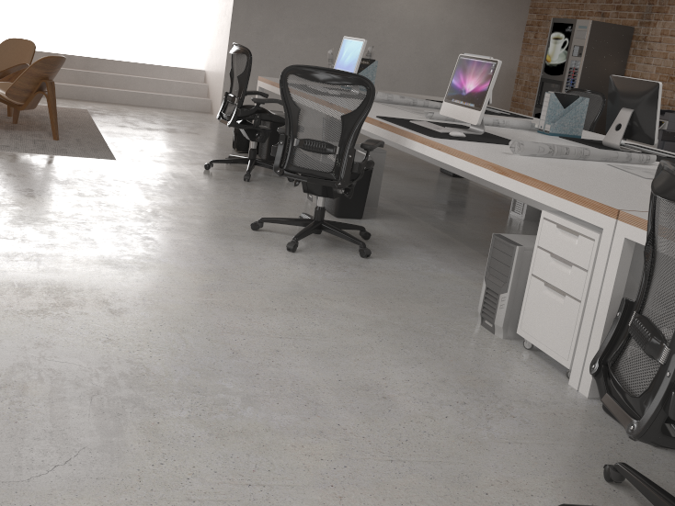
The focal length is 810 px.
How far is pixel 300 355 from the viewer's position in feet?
10.9

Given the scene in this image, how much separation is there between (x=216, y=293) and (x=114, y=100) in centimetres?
712

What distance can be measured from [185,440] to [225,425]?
0.56ft

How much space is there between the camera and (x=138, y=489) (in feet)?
7.41

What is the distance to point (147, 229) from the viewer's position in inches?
188

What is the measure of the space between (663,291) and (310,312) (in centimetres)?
191

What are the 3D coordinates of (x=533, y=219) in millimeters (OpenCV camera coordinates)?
(1609, -278, 6815)

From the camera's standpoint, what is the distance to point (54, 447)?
7.82ft

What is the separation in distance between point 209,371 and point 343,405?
516 mm

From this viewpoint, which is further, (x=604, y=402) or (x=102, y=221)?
(x=102, y=221)

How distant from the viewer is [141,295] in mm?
3701

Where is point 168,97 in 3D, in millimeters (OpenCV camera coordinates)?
(-2223, -2045, 10513)

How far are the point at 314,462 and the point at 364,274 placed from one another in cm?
211

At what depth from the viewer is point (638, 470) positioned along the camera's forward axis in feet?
9.41

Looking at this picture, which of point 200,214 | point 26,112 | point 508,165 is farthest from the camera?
point 26,112

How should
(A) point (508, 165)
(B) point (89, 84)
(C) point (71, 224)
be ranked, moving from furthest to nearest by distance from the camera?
(B) point (89, 84)
(C) point (71, 224)
(A) point (508, 165)

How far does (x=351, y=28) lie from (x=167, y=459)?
893cm

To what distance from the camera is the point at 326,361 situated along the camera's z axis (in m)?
3.32

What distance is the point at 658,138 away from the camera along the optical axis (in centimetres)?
865

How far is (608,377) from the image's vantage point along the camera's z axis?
241 cm

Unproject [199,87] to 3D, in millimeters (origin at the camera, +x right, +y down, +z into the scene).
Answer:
(-1888, -2257, 10907)

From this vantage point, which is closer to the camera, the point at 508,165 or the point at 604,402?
the point at 604,402

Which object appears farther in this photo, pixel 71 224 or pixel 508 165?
pixel 71 224
